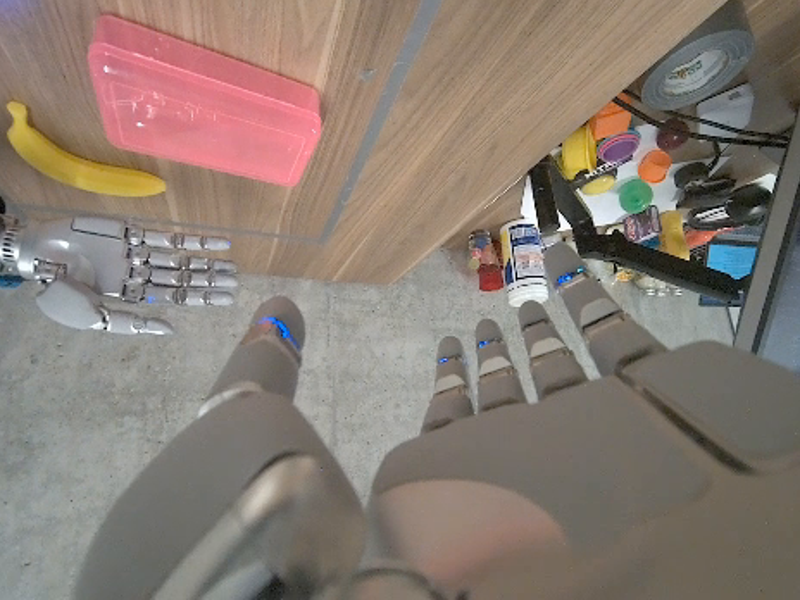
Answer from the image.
How wide should I open the fingers to get around the pink tray at pixel [197, 109] (cm)? ~11.6 centimeters
